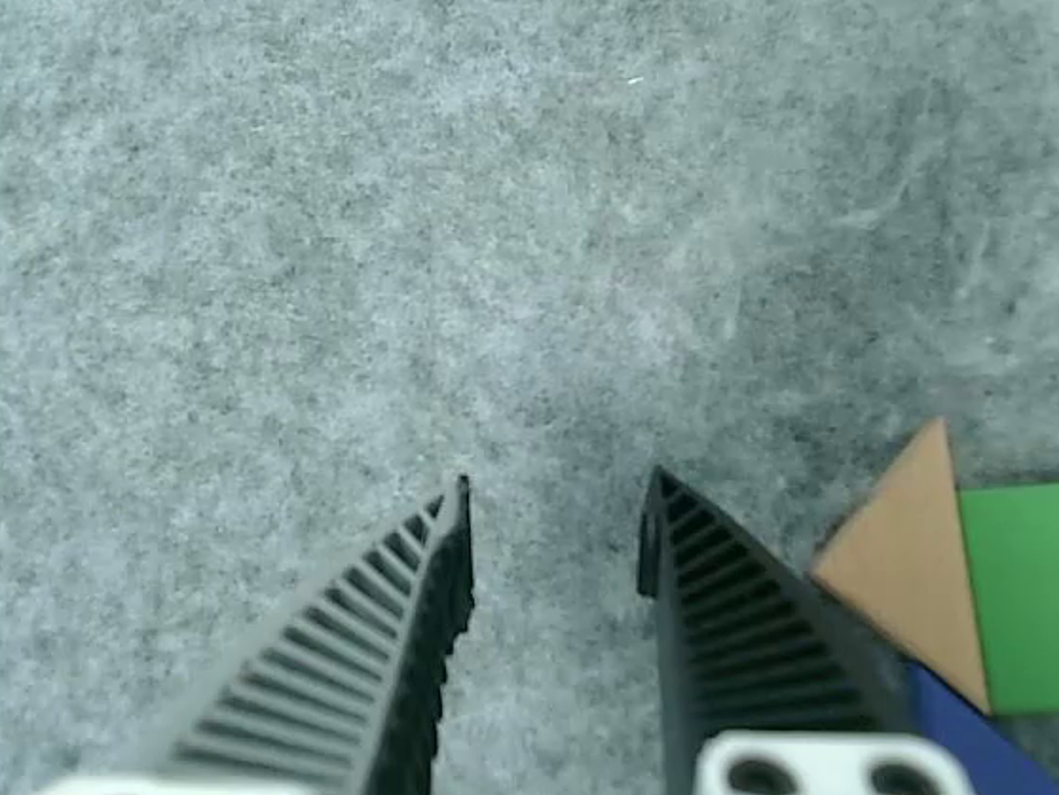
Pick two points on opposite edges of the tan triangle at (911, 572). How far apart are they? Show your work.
True size ≈ 2.3 cm
Endpoints: (824, 586), (967, 564)
Apparent size = √((967 − 824)² + (586 − 564)²) = 145 px
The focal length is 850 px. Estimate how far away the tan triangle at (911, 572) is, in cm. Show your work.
Distance = focal length × true size / apparent size = 850 × 2.3 / 145 = 13.5 cm
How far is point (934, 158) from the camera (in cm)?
16.5
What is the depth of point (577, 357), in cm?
16.5
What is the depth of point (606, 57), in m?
0.177
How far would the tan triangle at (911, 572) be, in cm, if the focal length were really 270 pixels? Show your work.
Distance = focal length × true size / apparent size = 270 × 2.3 / 145 = 4.3 cm
